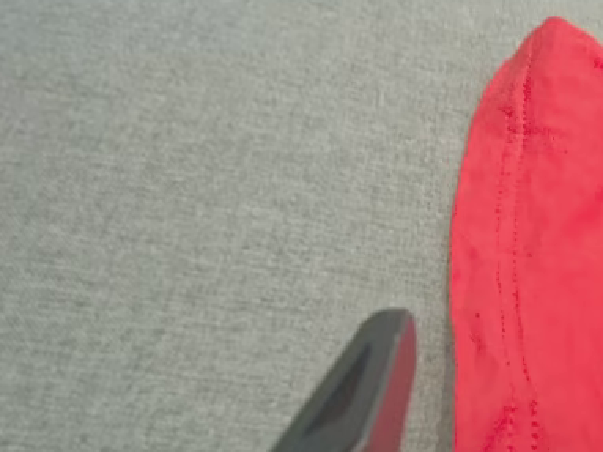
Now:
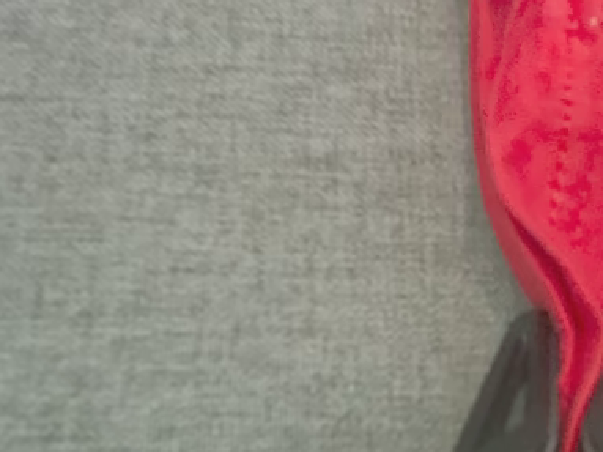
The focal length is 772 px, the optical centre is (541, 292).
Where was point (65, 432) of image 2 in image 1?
out of view
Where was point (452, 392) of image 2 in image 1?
out of view
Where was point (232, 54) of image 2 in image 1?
out of view
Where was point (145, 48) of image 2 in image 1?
out of view
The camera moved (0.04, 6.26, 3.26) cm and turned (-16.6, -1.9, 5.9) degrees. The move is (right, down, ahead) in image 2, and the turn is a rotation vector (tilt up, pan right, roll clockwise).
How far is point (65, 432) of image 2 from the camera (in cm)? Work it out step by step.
In image 1: out of view, so can't triangulate
Depth ≈ 9.3 cm
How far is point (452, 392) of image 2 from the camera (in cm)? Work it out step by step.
In image 1: out of view, so can't triangulate
Depth ≈ 10.2 cm
